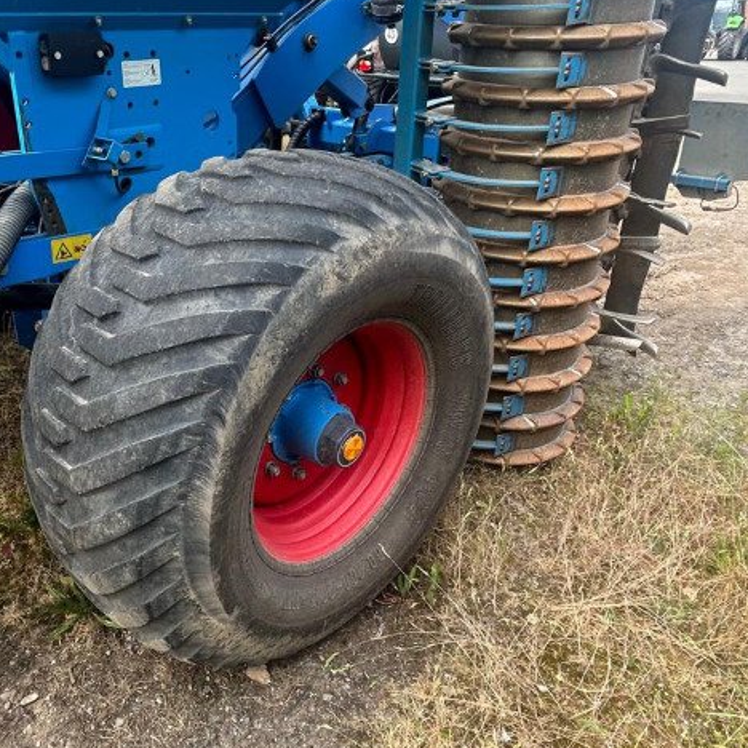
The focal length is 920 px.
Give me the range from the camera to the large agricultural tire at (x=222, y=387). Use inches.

About 67.3 inches

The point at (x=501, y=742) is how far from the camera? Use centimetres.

About 192.3 centimetres

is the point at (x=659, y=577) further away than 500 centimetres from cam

No

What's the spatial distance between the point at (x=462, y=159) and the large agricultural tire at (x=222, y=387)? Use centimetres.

About 122.8 centimetres

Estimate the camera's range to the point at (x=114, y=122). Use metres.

About 2.431 metres

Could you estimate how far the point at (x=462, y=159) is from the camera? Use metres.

About 2.567 metres

